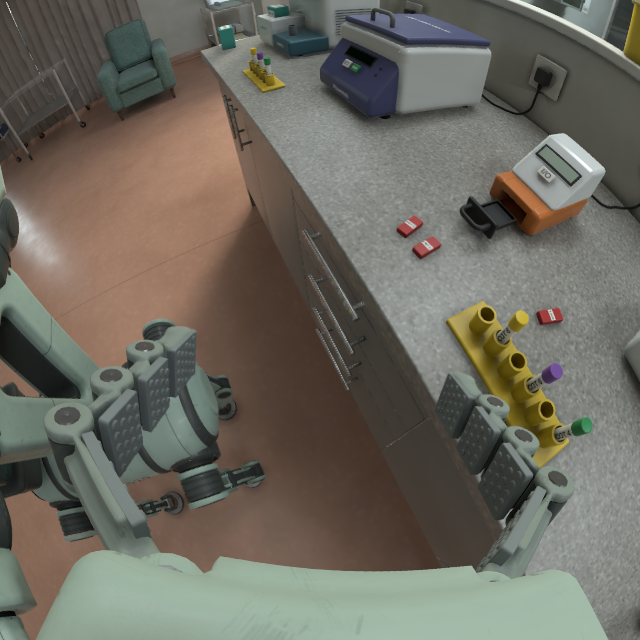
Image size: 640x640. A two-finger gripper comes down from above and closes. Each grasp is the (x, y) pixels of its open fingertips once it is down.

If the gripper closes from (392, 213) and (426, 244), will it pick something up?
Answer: No

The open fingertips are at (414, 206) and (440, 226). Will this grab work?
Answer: No

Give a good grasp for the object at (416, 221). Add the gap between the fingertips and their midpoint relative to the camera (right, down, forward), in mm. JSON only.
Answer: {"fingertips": [[398, 219], [421, 237]], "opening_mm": 41, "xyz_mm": [121, -124, 426]}

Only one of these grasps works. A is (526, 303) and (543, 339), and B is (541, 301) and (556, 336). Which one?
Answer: B

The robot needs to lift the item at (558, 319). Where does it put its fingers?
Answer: [[543, 304], [553, 332]]

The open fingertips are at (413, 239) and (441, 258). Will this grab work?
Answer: Yes

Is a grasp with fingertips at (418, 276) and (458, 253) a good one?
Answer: No

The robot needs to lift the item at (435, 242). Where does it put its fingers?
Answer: [[416, 238], [436, 259]]

